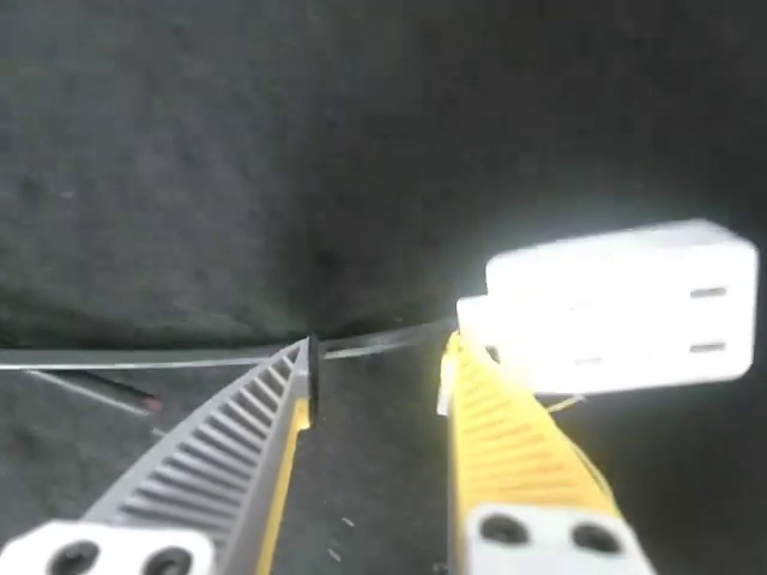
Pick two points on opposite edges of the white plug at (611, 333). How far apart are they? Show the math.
Real span ≈ 3.4 cm
Opposite edges: (603, 235), (617, 390)
Apparent span = √((617 - 603)² + (390 - 235)²) = 156 px
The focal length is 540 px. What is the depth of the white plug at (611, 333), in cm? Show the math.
Distance from the camera = focal length × real span / apparent span = 540 × 3.4 / 156 = 11.8 cm
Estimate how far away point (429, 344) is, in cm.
13.2
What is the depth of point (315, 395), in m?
0.12
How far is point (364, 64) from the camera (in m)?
0.11
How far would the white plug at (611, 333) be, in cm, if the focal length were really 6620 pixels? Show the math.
Distance from the camera = focal length × real span / apparent span = 6620 × 3.4 / 156 = 144.3 cm
